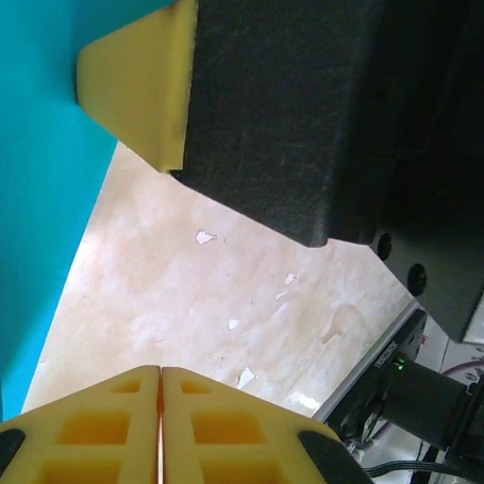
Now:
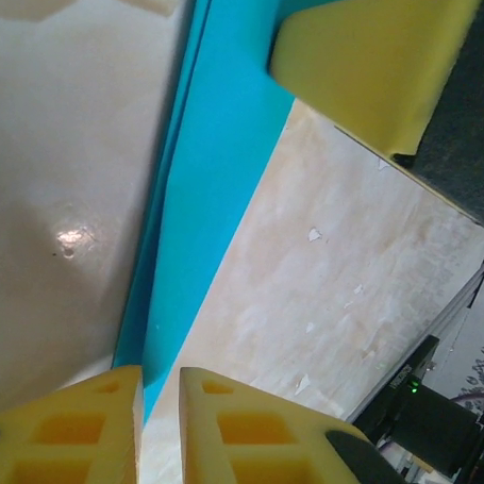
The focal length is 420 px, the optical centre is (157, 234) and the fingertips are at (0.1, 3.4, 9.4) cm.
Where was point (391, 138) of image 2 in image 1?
[160, 157]
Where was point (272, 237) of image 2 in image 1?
[146, 247]
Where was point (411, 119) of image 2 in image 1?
[170, 138]
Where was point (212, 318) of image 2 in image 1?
[91, 332]
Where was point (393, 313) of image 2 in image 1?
[351, 294]
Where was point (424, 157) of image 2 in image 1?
[192, 170]
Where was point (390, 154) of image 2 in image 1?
[165, 171]
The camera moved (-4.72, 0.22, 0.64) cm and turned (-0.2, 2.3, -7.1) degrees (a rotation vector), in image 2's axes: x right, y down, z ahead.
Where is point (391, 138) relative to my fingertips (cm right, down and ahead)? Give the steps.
In image 1: (160, 157)
Lens distortion: small
With the camera's turn undone = (160, 157) rotated by (0.2, -2.3, 7.1) degrees = (153, 155)
Parallax in x = 153 − 391 = -238 px
Pixels from centre = 153 − 157 = -4 px
Depth = (focal length × move right − pixels from centre × move ahead) / parallax = (420 × (-4.72) − (-4) × 0.64) / (-238) = (-1982.4 − (-2.56)) / (-238) = -1979.84 / (-238) = 8.3 cm
Right of the camera = (x − centre x) × depth / focal length = (391 − 157) × 8.3 / 420 = 4.6 cm
Down from the camera = (y − centre y) × depth / focal length = (138 − 234) × 8.3 / 420 = -1.9 cm
From the fingertips = (right, down, depth) − fingertips = (4.6, -1.9, 8.3) − (0.1, 3.4, 9.4) = (4.5, -5.3, -1.1) cm
Would closing now pinch that exact spot? no
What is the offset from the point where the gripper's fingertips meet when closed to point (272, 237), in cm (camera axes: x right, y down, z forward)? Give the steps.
In image 1: (146, 247)
Lens distortion: small
With the camera's turn undone = (146, 247) rotated by (0.2, -2.3, 7.1) degrees = (128, 243)
Parallax in x = 128 − 272 = -144 px
Pixels from centre = 128 − 157 = -29 px
Depth = (focal length × move right − pixels from centre × move ahead) / parallax = (420 × (-4.72) − (-29) × 0.64) / (-144) = (-1982.4 − (-18.56)) / (-144) = -1963.84 / (-144) = 13.6 cm
Right of the camera = (x − centre x) × depth / focal length = (272 − 157) × 13.6 / 420 = 3.7 cm
Down from the camera = (y − centre y) × depth / focal length = (237 − 234) × 13.6 / 420 = 0.1 cm
From the fingertips = (right, down, depth) − fingertips = (3.7, 0.1, 13.6) − (0.1, 3.4, 9.4) = (3.6, -3.3, 4.2) cm
Would closing now pinch that exact spot? no
